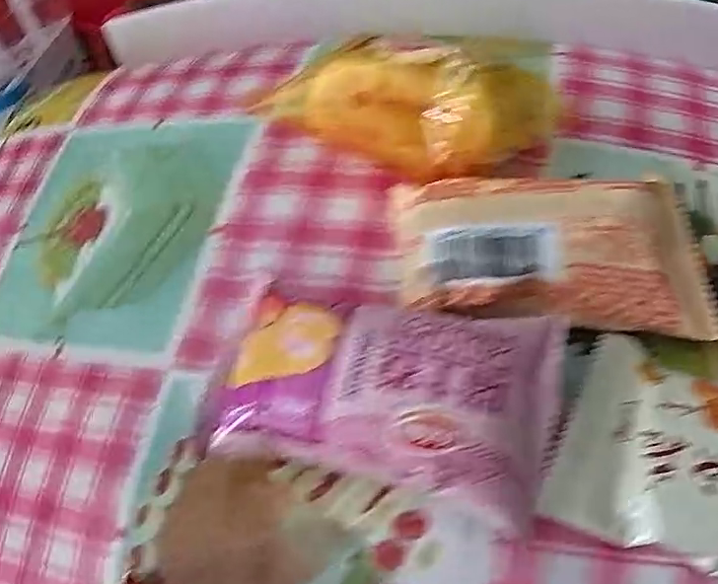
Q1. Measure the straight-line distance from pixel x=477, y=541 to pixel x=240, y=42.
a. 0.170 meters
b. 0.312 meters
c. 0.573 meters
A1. b. 0.312 meters

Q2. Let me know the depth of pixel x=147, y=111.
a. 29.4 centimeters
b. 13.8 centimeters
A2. a. 29.4 centimeters

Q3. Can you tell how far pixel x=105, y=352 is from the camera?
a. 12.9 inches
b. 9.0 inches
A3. b. 9.0 inches

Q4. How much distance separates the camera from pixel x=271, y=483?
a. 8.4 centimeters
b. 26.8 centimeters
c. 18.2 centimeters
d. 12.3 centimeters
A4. c. 18.2 centimeters

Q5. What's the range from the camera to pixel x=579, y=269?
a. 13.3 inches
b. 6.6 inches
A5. b. 6.6 inches

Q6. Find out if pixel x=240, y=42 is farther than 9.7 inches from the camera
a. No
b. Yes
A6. b. Yes

